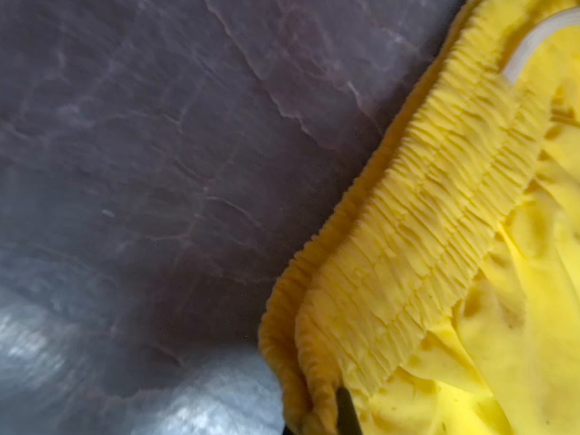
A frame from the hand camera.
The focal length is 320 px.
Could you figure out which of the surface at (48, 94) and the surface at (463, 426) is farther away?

The surface at (463, 426).

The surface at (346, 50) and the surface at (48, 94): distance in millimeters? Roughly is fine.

83 millimetres.

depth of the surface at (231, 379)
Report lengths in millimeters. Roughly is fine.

107 millimetres.

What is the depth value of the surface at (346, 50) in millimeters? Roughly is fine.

106 millimetres.

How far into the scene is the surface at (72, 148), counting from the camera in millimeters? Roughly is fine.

86 millimetres.

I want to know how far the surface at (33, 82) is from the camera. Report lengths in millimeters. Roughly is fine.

82 millimetres.

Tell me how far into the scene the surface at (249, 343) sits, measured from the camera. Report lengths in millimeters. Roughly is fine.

107 millimetres.

